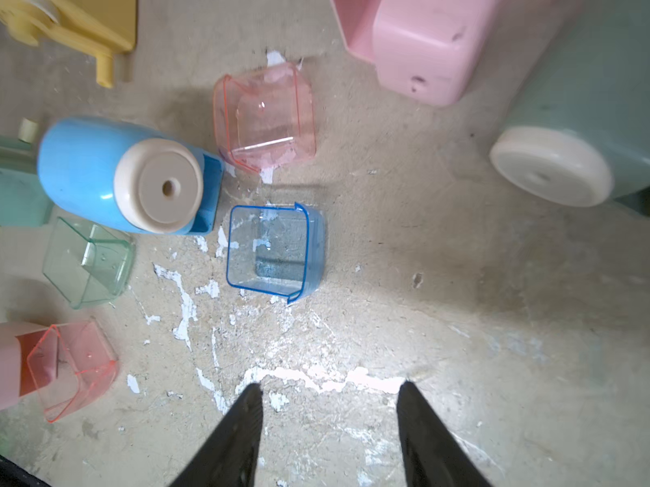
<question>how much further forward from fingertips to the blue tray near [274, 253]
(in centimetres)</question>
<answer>Approx. 11.2 cm</answer>
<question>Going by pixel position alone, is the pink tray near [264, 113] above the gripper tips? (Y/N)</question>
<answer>Y</answer>
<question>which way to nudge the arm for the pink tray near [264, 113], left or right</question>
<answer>Left</answer>
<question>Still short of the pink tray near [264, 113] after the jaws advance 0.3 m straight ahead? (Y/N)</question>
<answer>N</answer>
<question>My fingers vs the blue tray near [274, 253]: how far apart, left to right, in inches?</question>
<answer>1.6 in to the left</answer>
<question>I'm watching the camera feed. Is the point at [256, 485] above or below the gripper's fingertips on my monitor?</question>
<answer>Below</answer>
